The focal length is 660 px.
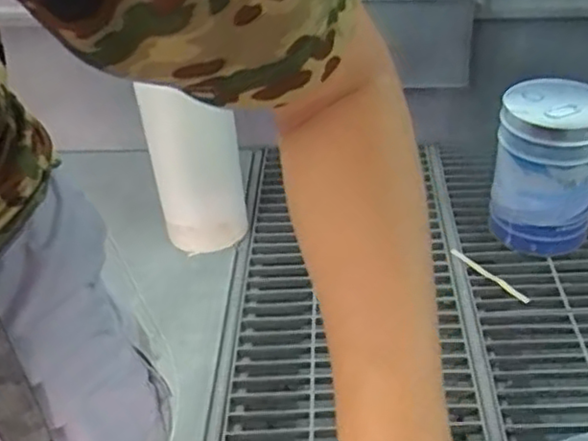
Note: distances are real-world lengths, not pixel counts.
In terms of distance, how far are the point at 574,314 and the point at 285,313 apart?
2.276 ft

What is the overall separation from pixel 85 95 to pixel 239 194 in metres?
0.43

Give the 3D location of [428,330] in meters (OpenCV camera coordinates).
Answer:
(0.073, 0.059, 0.348)

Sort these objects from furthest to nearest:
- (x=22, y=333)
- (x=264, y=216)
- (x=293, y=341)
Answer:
(x=264, y=216) → (x=293, y=341) → (x=22, y=333)

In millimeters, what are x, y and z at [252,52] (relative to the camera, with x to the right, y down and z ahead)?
(-18, -77, 309)

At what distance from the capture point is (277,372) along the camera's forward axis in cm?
143.8

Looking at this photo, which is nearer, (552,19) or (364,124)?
(364,124)

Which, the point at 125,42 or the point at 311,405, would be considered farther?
the point at 311,405

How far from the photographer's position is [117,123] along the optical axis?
167.5 cm

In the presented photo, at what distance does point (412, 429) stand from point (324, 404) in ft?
3.45

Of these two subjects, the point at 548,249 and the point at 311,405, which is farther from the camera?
the point at 548,249

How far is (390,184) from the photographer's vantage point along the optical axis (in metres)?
0.37

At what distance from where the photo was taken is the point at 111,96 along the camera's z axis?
5.459 ft

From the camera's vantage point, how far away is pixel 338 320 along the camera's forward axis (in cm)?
36.0

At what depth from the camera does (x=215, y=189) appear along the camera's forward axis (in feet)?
5.42

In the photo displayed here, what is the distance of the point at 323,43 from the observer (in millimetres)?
325

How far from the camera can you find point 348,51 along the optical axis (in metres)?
0.35

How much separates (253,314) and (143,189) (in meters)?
0.43

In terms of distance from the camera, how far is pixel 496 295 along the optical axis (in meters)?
1.55

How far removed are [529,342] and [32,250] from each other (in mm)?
1216

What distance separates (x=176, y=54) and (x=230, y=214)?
4.560 feet

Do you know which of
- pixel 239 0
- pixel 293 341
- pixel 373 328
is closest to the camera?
pixel 239 0

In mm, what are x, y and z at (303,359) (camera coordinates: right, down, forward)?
(23, 310, 1457)
